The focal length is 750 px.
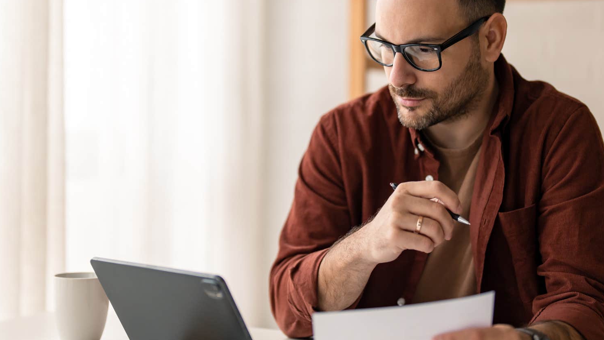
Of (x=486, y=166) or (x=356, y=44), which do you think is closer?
(x=486, y=166)

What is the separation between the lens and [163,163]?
2.49 metres

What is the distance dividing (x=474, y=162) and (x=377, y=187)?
20 centimetres

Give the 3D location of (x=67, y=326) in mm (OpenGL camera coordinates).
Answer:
(-354, -235, -1148)

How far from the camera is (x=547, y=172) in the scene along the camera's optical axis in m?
1.35

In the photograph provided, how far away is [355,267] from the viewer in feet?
4.03

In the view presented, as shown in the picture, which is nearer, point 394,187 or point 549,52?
point 394,187

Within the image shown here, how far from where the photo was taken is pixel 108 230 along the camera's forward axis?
2.19m

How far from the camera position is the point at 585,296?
117 centimetres

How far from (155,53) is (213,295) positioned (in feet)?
5.50

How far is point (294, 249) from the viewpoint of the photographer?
1.42 m

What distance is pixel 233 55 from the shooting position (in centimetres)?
284

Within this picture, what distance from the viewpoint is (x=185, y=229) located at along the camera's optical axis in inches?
104

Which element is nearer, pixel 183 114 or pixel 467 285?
pixel 467 285

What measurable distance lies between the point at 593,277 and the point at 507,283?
0.70ft

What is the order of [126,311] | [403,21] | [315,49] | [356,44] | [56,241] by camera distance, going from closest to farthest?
1. [126,311]
2. [403,21]
3. [56,241]
4. [356,44]
5. [315,49]

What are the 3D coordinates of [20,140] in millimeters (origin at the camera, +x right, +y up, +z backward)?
(-637, 67, -1714)

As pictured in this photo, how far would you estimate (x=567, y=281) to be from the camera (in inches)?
47.6

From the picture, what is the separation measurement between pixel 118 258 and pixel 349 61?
0.99 metres

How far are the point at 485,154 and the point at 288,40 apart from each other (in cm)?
186

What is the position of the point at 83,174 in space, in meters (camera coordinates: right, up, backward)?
(-0.61, -0.01, -2.11)

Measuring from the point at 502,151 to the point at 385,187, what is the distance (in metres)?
0.24

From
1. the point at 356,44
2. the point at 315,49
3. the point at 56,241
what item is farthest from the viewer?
the point at 315,49
